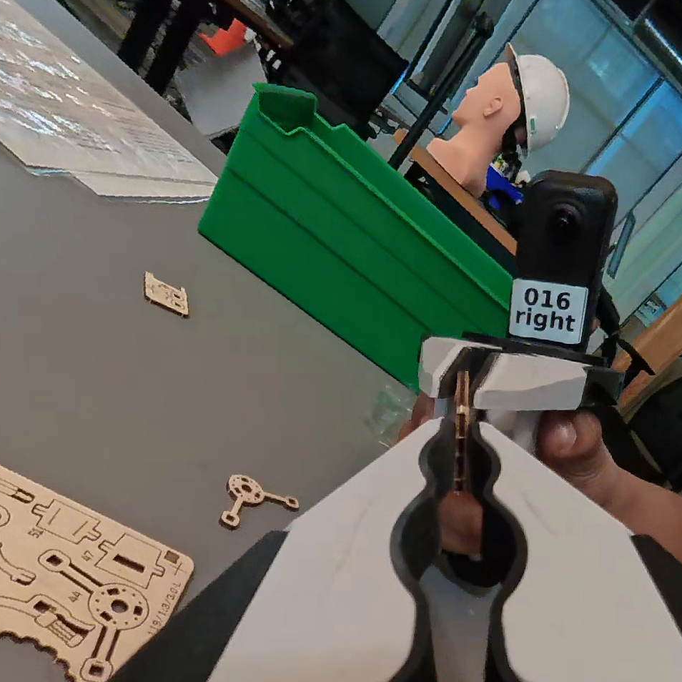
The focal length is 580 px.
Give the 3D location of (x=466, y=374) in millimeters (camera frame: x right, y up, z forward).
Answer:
(37, -10, 163)

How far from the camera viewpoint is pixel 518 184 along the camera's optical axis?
252.1 centimetres

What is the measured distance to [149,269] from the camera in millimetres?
372

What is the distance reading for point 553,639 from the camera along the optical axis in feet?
0.21

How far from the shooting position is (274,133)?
0.42m

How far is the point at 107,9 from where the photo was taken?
4.48 meters

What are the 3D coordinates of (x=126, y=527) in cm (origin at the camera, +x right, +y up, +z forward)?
(-6.9, -6.4, 20.2)

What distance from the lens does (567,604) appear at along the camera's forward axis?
7.0 centimetres

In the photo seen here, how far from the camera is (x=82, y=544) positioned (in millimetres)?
189

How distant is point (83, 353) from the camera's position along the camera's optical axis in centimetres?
27.4

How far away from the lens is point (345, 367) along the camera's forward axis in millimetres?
429
